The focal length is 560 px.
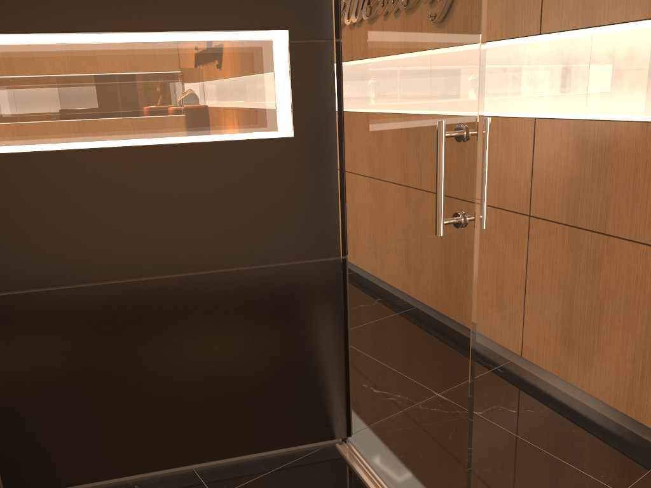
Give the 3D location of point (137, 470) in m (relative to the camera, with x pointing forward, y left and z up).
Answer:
(2.43, 0.81, -0.98)

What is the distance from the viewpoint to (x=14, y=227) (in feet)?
6.80

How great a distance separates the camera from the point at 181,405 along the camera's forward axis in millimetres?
2401

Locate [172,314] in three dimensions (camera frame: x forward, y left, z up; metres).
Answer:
(2.29, 0.62, -0.29)

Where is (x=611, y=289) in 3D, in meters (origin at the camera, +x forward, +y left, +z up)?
(2.62, -1.33, -0.21)

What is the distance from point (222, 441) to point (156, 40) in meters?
1.68

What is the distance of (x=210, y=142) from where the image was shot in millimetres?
2167

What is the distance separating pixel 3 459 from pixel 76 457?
27 cm

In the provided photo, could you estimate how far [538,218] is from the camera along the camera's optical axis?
2979mm

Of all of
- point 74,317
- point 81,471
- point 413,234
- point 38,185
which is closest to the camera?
point 413,234

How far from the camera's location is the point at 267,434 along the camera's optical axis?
2.53 m

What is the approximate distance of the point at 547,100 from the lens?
2814 mm

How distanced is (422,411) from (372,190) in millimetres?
798

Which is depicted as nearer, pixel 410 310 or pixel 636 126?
pixel 410 310

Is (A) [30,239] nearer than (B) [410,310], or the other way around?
(B) [410,310]

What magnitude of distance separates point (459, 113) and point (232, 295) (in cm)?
123

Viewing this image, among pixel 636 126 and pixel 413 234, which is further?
pixel 636 126

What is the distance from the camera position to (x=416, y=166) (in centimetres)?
177

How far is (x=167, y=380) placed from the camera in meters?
2.36

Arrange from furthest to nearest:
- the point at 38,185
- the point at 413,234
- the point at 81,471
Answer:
1. the point at 81,471
2. the point at 38,185
3. the point at 413,234

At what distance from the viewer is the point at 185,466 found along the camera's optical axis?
2.54m

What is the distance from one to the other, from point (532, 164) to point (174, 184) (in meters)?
1.86

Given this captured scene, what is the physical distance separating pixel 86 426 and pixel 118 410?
14 cm
